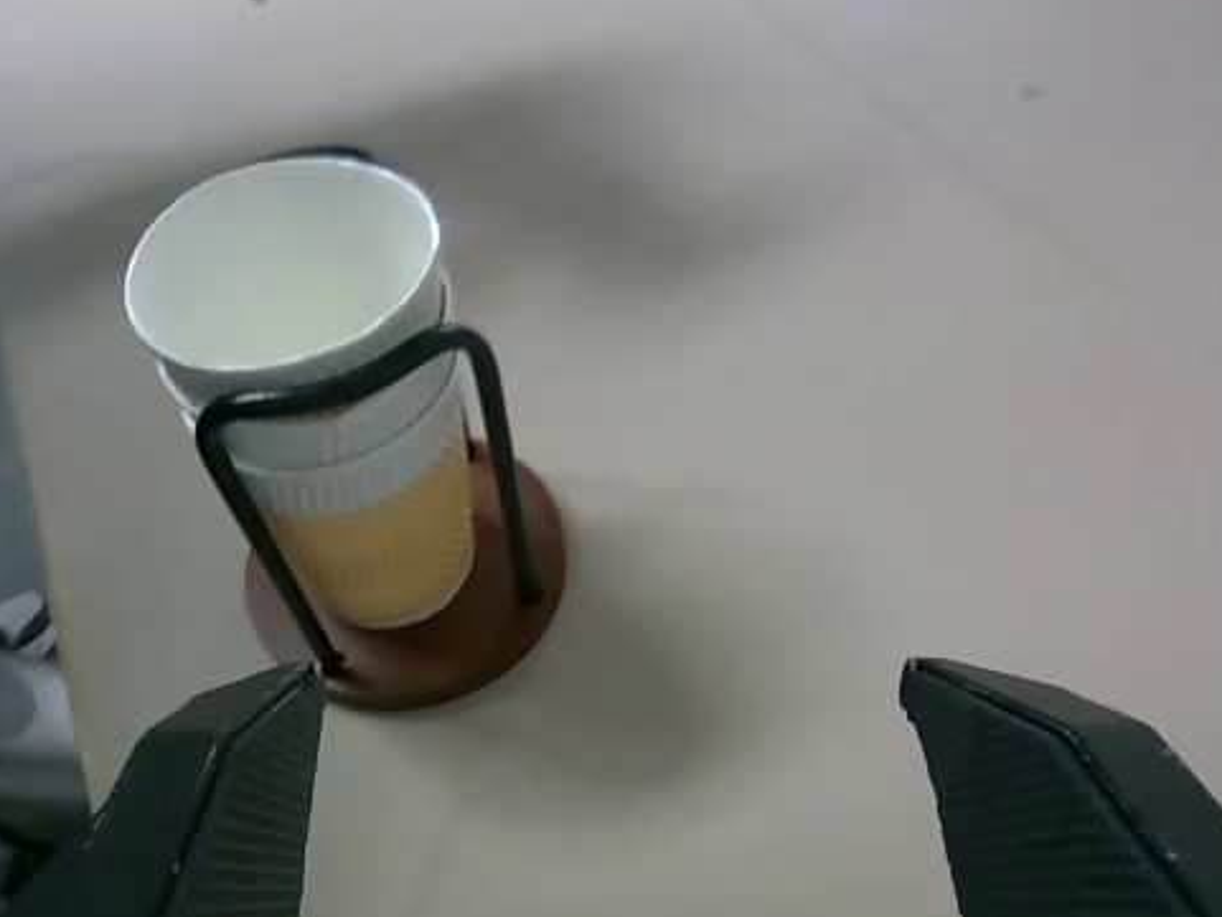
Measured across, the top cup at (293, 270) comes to 6.7 cm.
